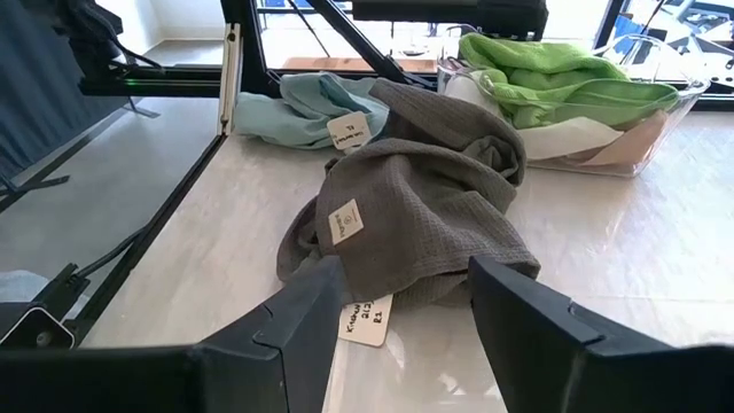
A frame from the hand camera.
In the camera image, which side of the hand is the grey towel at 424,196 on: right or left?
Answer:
right
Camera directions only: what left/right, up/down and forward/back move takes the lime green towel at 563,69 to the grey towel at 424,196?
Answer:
0.168 meters to the left, then 0.142 meters down, then 0.126 meters back
